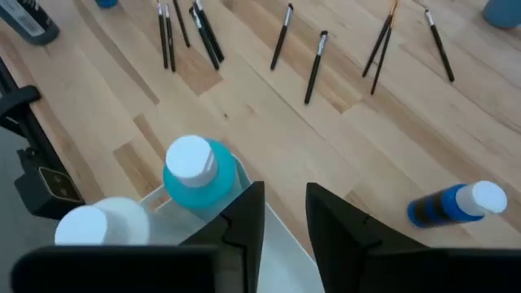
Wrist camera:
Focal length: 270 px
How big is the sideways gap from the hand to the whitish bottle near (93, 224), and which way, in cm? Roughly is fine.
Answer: Roughly 10 centimeters left for the whitish bottle near (93, 224).
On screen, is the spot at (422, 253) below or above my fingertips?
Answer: In the photo, the spot at (422, 253) is below the fingertips.
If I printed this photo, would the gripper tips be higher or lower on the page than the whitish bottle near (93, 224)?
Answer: The gripper tips are higher in the photo.
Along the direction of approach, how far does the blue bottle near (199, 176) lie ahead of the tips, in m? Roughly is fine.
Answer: 0.04 meters from the fingertips.
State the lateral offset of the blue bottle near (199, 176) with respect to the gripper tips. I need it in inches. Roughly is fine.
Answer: I'd say 2 inches left.
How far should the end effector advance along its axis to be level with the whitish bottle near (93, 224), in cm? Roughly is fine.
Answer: The whitish bottle near (93, 224) is 2 centimeters ahead.
